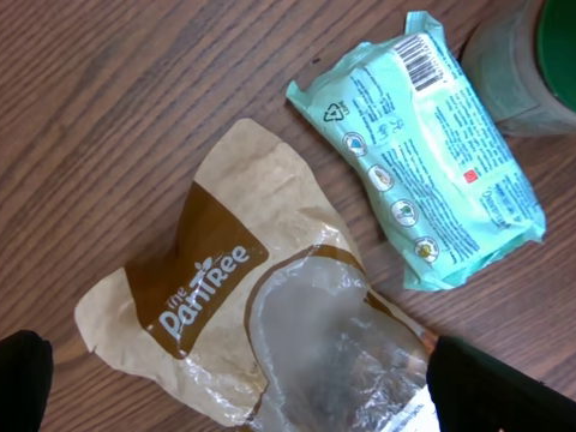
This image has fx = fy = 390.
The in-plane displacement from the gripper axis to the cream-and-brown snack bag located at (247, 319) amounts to 0.8 centimetres right and 6.5 centimetres down.
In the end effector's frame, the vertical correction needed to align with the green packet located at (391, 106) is 3.9 centimetres up.
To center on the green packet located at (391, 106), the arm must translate right.
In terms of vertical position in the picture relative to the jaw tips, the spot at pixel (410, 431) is further down.
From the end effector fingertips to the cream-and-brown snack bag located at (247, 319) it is 11.0 centimetres.
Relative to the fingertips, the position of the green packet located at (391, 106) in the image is higher.
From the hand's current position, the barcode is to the right.
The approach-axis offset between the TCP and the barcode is 12.6 centimetres.
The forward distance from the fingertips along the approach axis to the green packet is 11.5 centimetres.
